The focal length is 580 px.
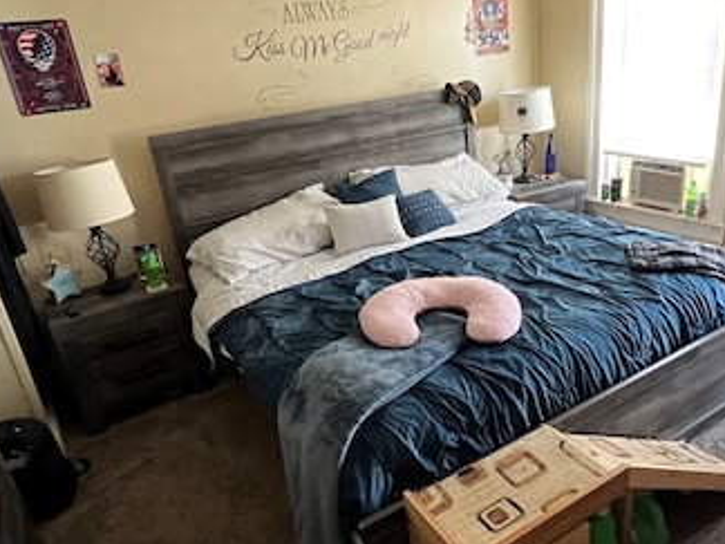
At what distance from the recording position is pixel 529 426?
5.58 ft

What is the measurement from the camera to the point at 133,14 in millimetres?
2895

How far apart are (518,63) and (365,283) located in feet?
7.92

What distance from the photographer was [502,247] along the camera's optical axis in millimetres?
2684

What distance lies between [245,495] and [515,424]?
1.15 metres

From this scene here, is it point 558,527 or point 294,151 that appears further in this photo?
point 294,151

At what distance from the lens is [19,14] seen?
2693 millimetres

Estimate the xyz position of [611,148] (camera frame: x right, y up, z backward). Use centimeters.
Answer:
(169, 82, -376)

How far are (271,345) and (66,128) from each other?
5.25 ft

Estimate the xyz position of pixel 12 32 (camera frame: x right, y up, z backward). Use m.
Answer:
(-1.51, 1.05, -2.70)

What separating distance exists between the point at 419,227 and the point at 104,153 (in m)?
1.61

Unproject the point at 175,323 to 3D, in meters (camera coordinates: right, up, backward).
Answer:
(-0.88, -0.25, -2.87)

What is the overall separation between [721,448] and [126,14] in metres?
3.24

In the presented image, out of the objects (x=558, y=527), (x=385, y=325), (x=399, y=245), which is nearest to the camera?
(x=558, y=527)

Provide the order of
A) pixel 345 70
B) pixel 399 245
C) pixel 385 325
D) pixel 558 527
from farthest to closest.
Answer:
pixel 345 70
pixel 399 245
pixel 385 325
pixel 558 527

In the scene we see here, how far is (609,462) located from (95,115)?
107 inches

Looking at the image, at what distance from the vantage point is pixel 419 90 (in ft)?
12.0

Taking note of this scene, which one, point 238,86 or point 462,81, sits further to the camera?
point 462,81

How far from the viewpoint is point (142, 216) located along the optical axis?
315cm

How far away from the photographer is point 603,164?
3.84 m

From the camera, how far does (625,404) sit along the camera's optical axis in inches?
72.8

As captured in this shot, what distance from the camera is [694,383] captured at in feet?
6.74
